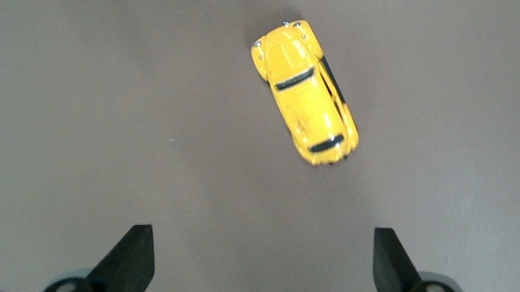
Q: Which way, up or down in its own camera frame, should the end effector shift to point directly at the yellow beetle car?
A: Up.
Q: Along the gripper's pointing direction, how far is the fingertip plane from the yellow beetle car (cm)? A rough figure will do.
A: About 9cm.
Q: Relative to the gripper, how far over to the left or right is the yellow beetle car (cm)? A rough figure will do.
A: 2cm to the right.
